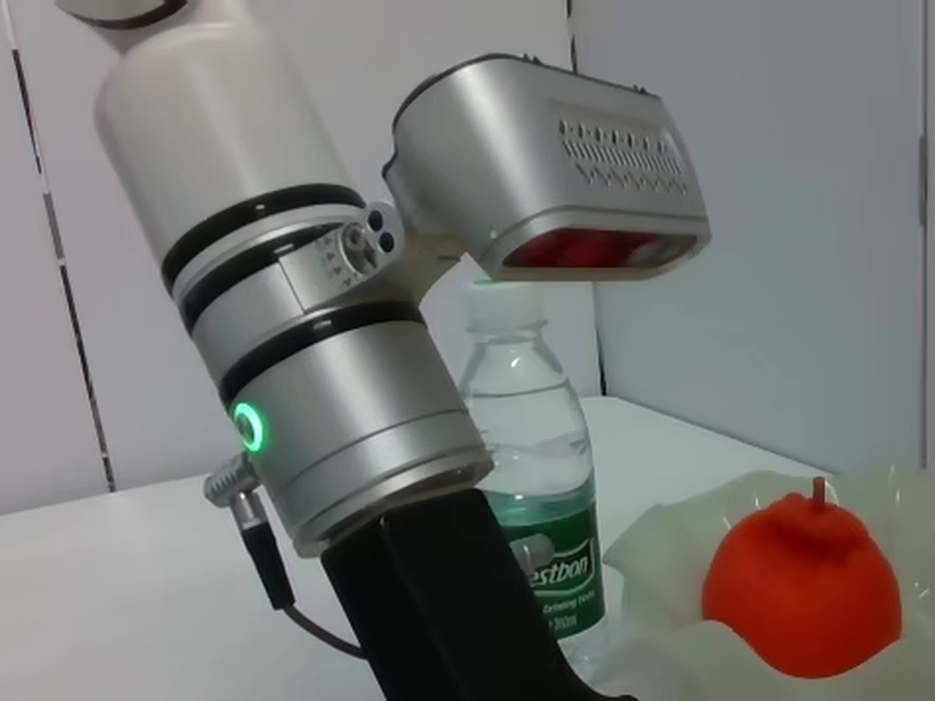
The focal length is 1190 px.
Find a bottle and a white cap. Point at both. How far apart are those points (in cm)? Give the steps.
Bottle: pixel (518, 392), depth ~ 48.5 cm
White cap: pixel (500, 306), depth ~ 47.5 cm
Difference in the image plane ~ 3.4 cm
Depth difference = 48.5 - 47.5 = 1.0 cm
Total distance = sqrt(difference in the image plane**2 + depth difference**2) = sqrt(3.4**2 + 1.0**2) = 3.5 cm
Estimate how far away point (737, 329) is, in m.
0.85
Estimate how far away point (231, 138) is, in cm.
29.5
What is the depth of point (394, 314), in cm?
30.4
